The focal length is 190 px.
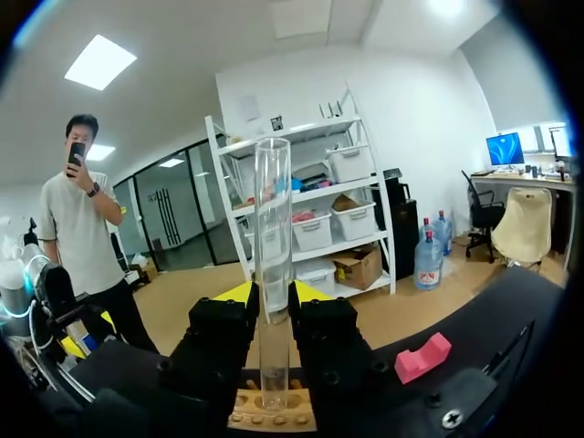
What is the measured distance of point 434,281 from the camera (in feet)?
3.651

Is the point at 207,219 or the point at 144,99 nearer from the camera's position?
the point at 144,99

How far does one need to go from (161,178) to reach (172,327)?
288.1 centimetres

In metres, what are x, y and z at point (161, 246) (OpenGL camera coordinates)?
(-2.513, -0.729, -3.501)

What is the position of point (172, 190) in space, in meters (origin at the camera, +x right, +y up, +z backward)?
(-2.068, 0.433, -3.328)

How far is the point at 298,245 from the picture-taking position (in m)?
1.463

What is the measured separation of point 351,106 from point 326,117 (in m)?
0.528

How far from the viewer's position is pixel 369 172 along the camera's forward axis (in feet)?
3.995

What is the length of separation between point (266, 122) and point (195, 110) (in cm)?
173.8

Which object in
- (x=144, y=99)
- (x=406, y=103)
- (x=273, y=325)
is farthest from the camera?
(x=144, y=99)

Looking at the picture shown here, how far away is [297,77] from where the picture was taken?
1.587m

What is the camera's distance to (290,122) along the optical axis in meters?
1.672

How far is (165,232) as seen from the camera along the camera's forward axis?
345.6 centimetres

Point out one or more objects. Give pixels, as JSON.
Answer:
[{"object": "small pink block", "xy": [422, 358]}, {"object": "clear test tube", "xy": [272, 274]}, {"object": "wooden rack", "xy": [272, 416]}]

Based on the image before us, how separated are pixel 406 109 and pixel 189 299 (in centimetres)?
347.7

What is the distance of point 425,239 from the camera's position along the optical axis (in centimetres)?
123.2

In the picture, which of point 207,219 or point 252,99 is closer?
point 252,99

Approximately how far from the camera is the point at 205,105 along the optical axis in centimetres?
251.3
